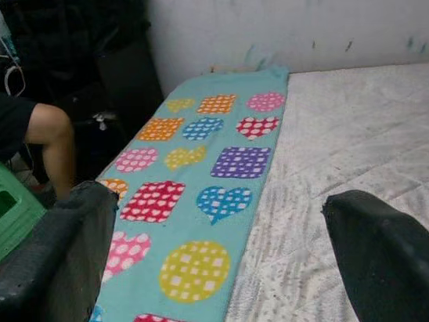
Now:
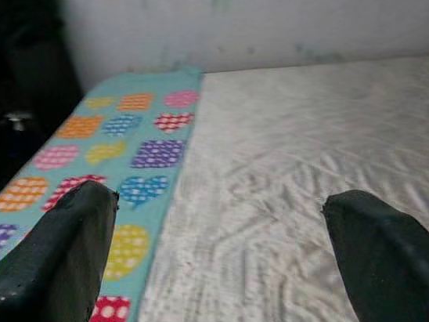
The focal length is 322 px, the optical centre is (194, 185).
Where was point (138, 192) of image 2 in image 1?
[218, 204]
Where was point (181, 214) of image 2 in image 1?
[266, 235]
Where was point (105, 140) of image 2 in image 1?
[185, 145]
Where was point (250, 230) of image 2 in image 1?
hidden
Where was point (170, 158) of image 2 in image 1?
[253, 168]
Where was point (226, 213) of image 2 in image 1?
[320, 239]
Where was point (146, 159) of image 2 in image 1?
[228, 168]
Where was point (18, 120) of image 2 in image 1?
[102, 120]
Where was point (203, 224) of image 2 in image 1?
[293, 250]
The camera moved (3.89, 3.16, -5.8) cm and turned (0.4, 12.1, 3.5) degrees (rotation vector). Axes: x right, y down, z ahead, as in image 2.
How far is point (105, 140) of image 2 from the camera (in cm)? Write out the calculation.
In image 1: (185, 145)
Lens distortion: small
Corrected for the turn = (185, 145) rotated by (-0.4, -12.1, -3.5) degrees = (113, 149)
Disparity in y = 149 − 140 = 9 px, too small to triangulate
Depth ≈ 94.7 cm
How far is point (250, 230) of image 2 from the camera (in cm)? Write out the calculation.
In image 1: hidden, so can't triangulate
Depth ≈ 60.6 cm
